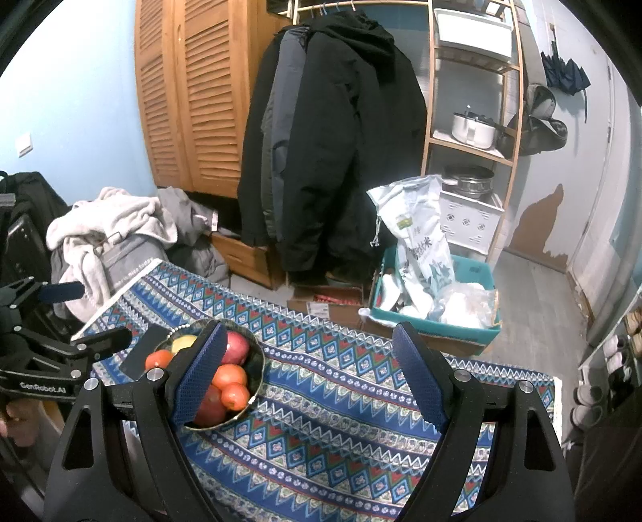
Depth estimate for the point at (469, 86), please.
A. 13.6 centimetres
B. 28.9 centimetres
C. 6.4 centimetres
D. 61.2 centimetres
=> D. 61.2 centimetres
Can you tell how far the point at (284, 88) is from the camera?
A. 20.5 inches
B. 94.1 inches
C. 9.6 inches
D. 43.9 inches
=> A. 20.5 inches
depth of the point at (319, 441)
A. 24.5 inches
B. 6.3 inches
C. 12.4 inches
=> C. 12.4 inches
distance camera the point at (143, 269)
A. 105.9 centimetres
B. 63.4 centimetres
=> B. 63.4 centimetres
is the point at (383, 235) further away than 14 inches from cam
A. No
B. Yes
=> B. Yes
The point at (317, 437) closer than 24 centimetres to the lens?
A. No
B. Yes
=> A. No
